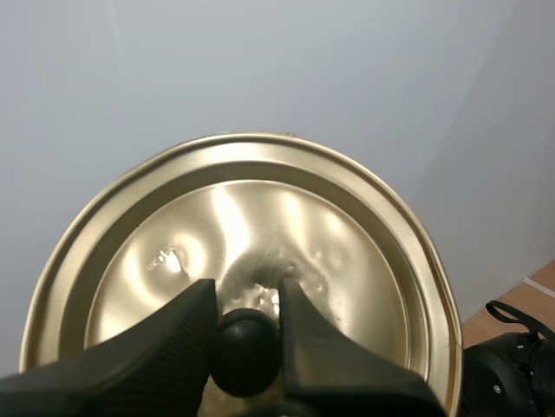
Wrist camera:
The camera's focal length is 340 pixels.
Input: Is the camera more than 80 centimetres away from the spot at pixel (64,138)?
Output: no
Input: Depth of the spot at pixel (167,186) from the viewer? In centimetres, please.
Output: 14.6 centimetres
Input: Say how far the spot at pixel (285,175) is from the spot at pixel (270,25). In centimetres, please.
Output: 28.2 centimetres
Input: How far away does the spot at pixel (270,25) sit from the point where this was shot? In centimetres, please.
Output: 36.4 centimetres
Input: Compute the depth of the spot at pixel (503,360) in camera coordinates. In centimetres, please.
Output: 26.5 centimetres
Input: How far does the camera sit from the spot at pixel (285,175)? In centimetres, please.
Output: 15.0 centimetres
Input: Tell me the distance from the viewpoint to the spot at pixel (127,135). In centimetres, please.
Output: 35.5 centimetres
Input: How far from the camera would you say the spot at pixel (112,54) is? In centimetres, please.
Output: 32.4 centimetres
